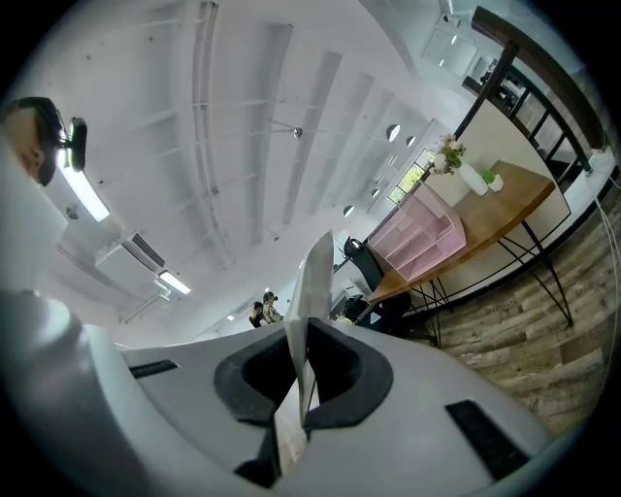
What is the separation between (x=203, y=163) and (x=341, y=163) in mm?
4112

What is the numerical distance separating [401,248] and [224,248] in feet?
13.391

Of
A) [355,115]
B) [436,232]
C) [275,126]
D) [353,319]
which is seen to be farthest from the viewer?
[355,115]

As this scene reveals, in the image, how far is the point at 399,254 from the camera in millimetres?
601

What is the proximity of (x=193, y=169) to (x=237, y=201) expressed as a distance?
130.2 cm

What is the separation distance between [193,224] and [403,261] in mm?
3454

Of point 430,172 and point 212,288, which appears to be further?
point 212,288

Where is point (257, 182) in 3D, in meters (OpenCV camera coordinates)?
(-1.185, -1.491, 3.141)

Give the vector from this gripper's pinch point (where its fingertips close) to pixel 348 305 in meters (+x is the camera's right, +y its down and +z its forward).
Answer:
(0.434, 0.578, 1.379)

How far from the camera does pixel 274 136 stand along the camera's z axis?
251.5 cm

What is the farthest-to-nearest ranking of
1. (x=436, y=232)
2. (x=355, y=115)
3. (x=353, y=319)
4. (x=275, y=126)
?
1. (x=355, y=115)
2. (x=275, y=126)
3. (x=353, y=319)
4. (x=436, y=232)

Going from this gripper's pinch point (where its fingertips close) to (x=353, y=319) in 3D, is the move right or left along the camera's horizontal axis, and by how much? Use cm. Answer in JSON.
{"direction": "right", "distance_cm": 47.1}

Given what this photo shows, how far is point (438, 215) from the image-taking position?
615mm

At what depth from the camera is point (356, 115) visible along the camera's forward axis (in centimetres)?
323.6

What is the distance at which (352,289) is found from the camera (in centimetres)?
174.8

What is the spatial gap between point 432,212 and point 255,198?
360.8 cm

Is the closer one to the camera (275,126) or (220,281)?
(275,126)

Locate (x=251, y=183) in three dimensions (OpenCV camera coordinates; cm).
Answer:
(-128.9, -141.3, 305.5)

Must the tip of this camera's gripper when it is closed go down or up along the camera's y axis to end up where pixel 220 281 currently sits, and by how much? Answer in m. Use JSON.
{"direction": "down", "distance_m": 1.058}

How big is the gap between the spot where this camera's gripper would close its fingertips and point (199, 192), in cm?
298.3

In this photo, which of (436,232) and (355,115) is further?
(355,115)

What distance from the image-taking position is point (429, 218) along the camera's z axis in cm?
56.5

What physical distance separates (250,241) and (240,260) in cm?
80.6

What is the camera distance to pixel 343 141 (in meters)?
3.868

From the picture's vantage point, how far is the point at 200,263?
338.3 centimetres

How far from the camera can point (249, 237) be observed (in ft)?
14.347

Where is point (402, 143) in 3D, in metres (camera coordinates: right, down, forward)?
(3.609, -4.003, 4.440)
